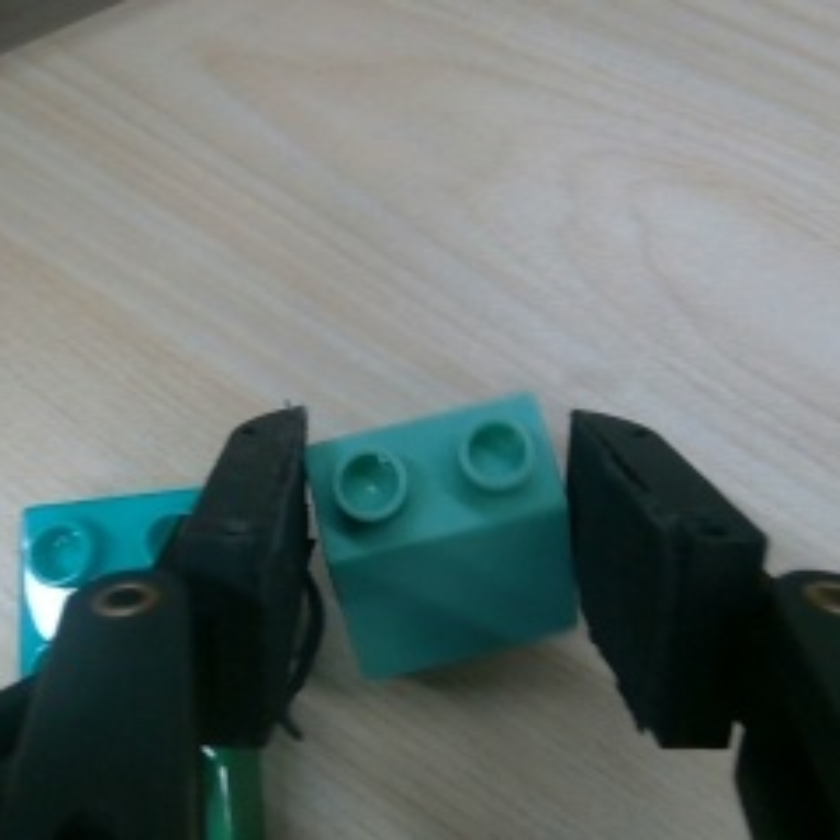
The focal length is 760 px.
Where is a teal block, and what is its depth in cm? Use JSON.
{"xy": [439, 491], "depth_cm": 8.8}
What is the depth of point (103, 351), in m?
0.137
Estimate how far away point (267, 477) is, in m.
0.083
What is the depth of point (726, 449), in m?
0.126
